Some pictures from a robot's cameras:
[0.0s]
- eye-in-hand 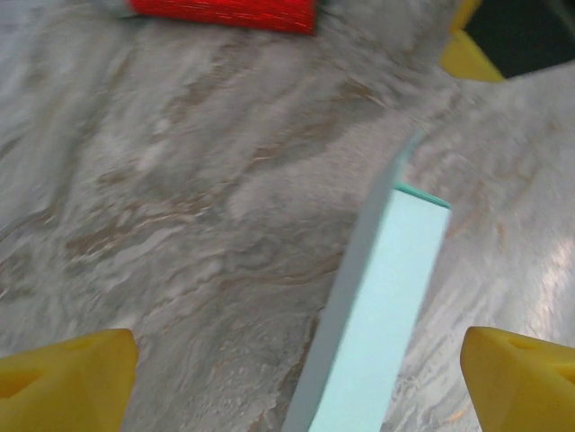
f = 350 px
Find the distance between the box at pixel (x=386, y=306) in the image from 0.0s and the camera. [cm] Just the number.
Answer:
17.2
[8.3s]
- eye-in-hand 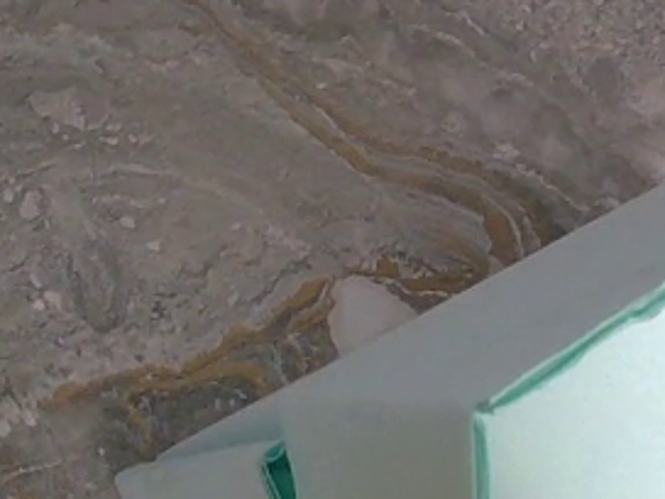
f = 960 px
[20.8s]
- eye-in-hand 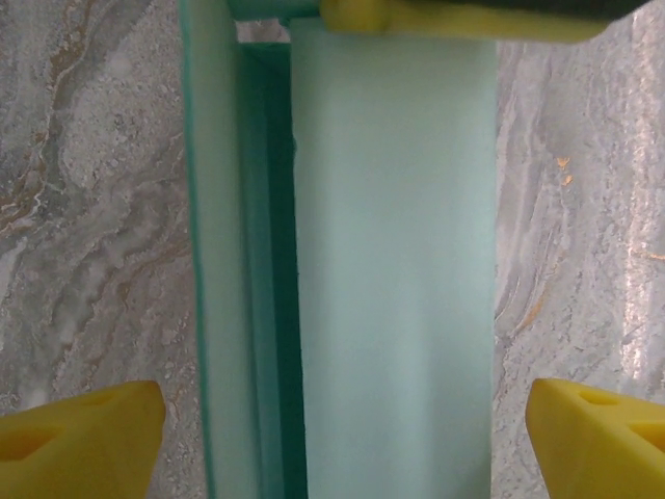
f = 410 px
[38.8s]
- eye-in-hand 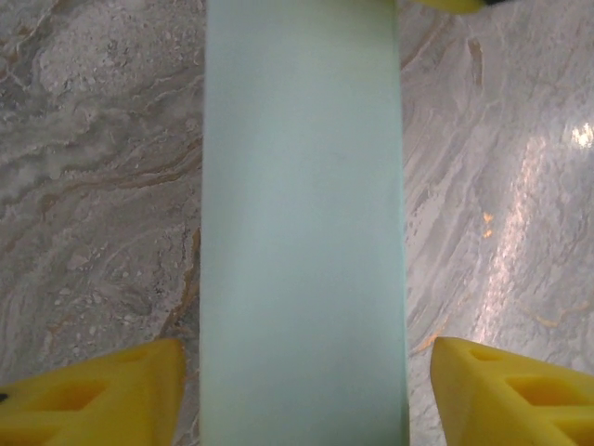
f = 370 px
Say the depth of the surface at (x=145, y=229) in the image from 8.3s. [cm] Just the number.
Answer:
20.3
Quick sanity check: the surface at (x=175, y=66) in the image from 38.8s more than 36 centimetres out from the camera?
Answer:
no
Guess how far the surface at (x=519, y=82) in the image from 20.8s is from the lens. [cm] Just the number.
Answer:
16.6
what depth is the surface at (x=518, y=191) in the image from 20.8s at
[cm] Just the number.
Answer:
17.1
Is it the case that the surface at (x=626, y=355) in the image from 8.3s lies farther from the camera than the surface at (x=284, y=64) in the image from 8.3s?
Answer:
no
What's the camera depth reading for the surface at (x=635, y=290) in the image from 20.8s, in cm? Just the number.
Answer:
16.7
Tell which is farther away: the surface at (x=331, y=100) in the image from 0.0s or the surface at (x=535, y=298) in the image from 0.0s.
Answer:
surface at (x=331, y=100) in the image from 0.0s
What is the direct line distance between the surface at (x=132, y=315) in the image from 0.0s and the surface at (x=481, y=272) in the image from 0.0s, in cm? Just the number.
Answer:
28.8
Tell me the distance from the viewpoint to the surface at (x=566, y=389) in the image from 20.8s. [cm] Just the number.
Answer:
8.1
